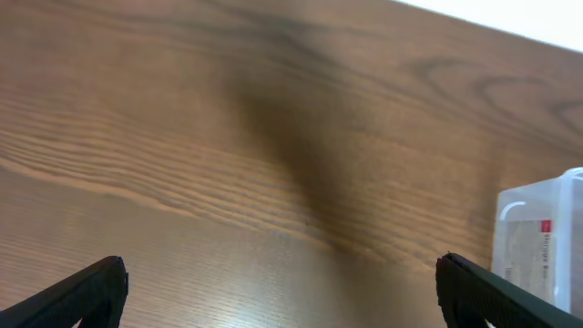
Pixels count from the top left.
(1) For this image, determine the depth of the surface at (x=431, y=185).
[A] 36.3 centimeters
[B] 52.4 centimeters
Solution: [A] 36.3 centimeters
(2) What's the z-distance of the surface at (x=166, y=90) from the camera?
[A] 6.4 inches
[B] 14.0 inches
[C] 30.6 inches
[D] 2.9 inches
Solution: [B] 14.0 inches
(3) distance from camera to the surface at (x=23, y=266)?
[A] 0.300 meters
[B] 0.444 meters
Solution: [A] 0.300 meters
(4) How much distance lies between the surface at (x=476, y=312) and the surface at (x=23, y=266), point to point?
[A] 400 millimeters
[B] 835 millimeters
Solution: [A] 400 millimeters
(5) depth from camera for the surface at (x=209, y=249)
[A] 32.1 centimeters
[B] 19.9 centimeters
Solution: [A] 32.1 centimeters
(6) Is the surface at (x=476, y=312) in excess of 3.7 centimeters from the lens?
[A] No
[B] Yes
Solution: [B] Yes
